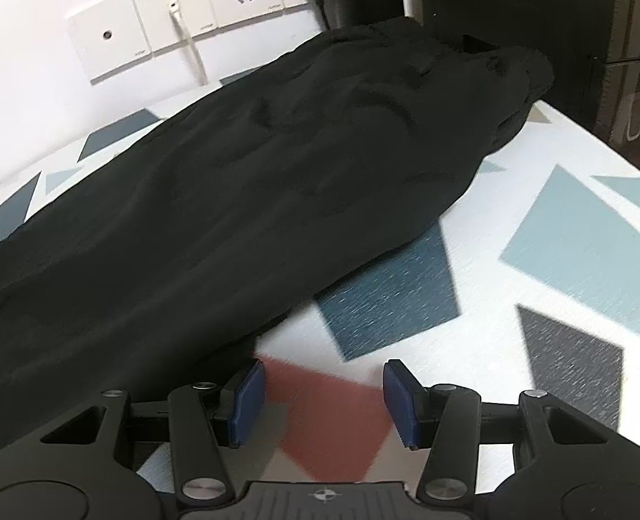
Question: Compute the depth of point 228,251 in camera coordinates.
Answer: 19.1 centimetres

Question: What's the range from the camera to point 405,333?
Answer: 18.7 centimetres

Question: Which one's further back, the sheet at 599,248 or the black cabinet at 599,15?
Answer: the black cabinet

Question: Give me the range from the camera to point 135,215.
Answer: 20.6 centimetres

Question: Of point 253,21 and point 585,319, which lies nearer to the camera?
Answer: point 585,319

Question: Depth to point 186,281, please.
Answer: 17.7 centimetres

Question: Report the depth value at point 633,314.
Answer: 16.5 centimetres

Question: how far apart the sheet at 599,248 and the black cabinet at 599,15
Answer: 20.1 centimetres

